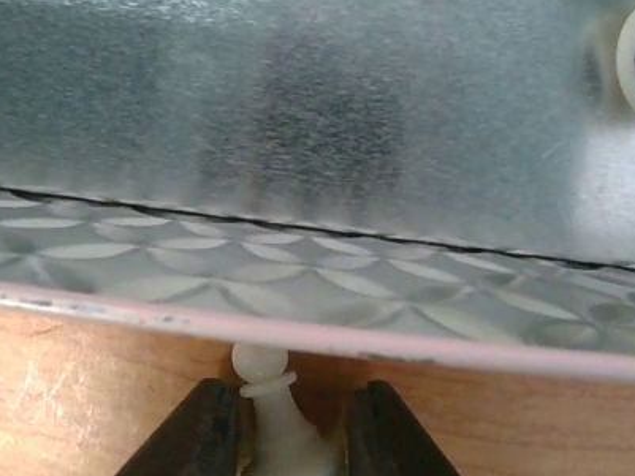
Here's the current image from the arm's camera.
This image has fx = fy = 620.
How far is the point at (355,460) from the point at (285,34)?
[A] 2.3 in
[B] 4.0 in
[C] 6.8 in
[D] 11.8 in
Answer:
A
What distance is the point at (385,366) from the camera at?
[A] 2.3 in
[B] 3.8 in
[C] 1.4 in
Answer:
B
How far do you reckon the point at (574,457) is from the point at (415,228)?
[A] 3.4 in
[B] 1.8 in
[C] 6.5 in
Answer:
B
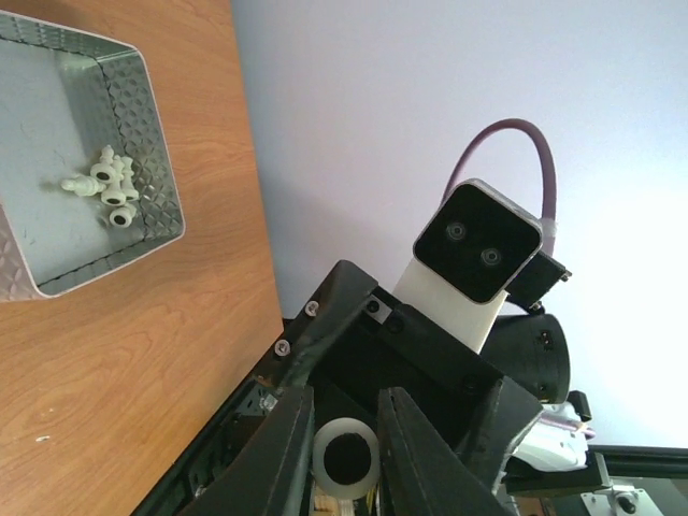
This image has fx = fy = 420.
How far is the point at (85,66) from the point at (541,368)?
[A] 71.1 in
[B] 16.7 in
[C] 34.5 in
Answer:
B
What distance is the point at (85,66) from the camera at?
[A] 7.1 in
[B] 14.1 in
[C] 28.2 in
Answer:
B
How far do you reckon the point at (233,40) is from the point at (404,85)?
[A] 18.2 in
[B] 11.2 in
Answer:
B
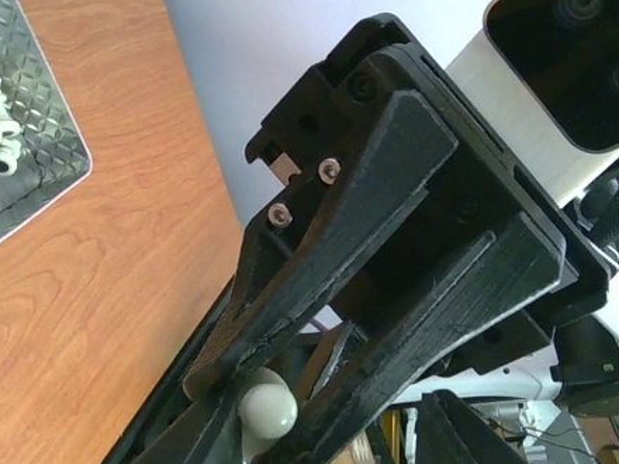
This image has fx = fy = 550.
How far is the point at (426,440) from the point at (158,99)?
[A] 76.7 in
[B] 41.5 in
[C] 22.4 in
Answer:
C
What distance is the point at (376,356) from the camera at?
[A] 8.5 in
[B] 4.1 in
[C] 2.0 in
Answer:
B
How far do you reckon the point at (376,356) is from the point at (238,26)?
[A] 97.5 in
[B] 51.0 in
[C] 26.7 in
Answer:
C
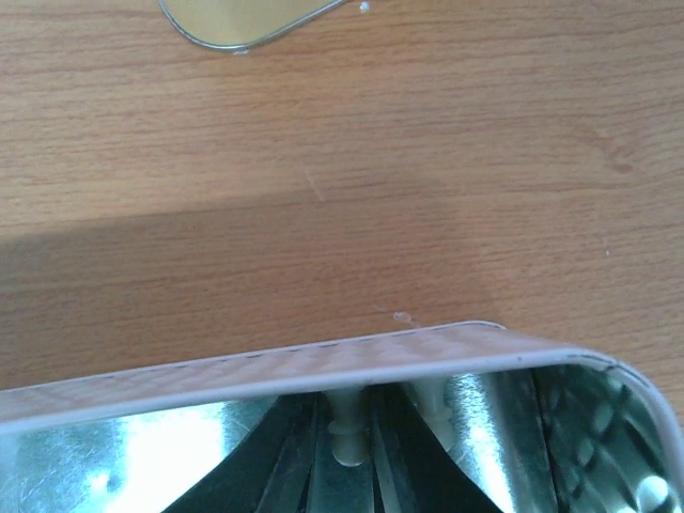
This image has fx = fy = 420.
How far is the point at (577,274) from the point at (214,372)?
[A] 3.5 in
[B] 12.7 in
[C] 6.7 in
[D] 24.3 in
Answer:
A
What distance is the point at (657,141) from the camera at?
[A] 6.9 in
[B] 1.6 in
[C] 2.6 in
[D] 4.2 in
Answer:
D
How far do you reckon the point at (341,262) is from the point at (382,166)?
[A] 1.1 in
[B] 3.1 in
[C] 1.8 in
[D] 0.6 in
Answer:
A
